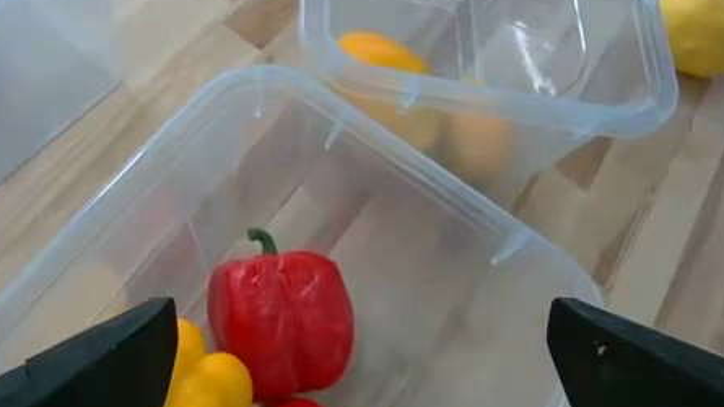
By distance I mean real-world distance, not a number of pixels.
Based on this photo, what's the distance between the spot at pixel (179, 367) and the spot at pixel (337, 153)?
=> 113 mm.
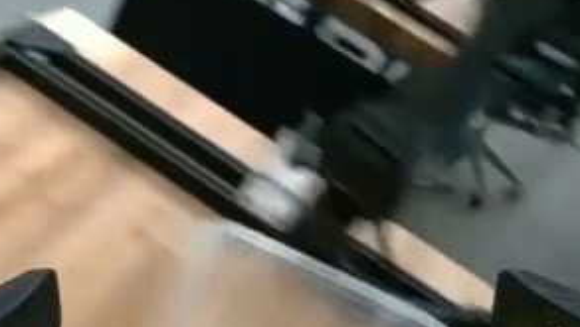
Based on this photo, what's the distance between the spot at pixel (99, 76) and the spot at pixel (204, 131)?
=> 130 mm.
